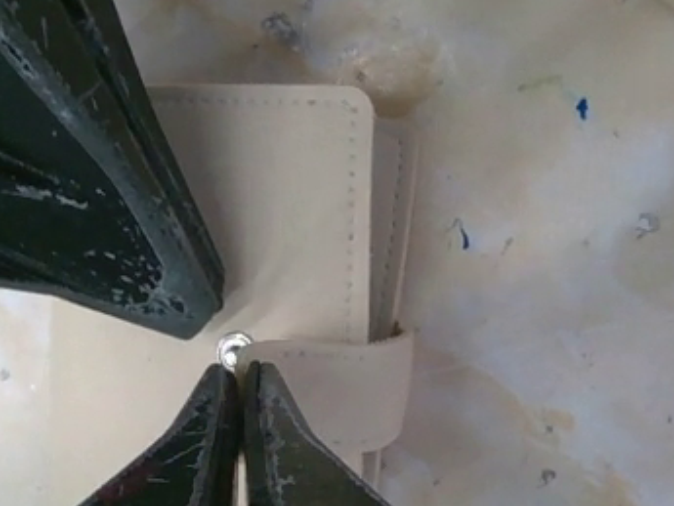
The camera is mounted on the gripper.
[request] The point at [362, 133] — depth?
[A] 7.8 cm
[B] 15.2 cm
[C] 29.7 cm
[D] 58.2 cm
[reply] [B] 15.2 cm
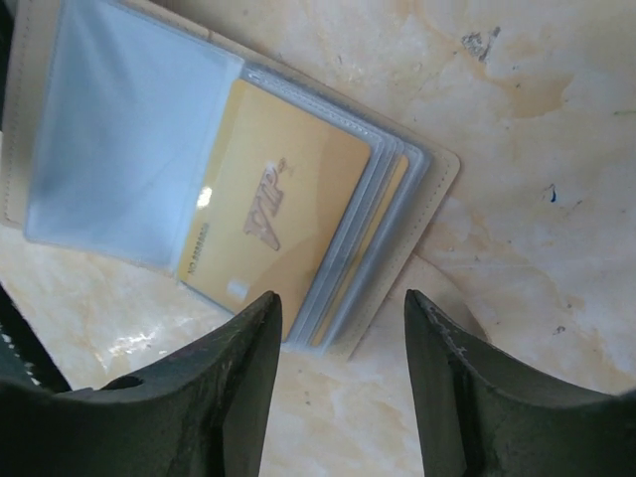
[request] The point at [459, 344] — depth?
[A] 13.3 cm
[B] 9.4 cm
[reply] [B] 9.4 cm
